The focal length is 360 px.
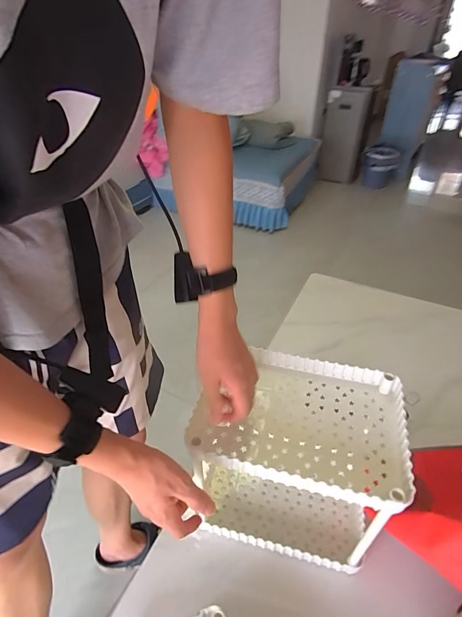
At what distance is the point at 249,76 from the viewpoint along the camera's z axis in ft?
0.98

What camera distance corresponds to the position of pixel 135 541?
0.93 metres

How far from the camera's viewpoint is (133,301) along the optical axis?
1.872ft

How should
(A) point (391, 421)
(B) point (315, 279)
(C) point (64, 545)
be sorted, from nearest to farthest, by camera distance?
(A) point (391, 421)
(C) point (64, 545)
(B) point (315, 279)

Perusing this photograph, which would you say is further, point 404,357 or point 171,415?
point 171,415

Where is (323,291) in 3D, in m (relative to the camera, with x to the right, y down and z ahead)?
(0.322, -0.060, 1.254)

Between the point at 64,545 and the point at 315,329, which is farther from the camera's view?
the point at 315,329

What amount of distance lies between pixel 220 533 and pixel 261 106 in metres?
0.63

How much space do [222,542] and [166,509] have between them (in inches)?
11.88

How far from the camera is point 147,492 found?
14.95 inches

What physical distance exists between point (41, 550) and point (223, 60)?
31.53 inches

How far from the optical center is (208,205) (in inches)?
15.97

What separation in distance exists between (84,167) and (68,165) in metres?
0.02

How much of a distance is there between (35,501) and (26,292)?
13.63 inches

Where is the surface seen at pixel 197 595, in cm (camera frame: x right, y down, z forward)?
(-5.4, 45.7, 57.6)

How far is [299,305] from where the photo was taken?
3.928 feet

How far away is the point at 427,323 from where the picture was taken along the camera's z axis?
1.13 m

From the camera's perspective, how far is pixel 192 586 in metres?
0.58

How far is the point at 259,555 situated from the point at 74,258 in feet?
1.86

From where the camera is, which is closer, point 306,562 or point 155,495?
point 155,495

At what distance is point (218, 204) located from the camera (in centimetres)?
41.3

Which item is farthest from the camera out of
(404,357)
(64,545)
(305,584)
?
(404,357)

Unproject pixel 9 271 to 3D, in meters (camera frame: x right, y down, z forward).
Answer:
(-0.216, -0.036, 0.352)
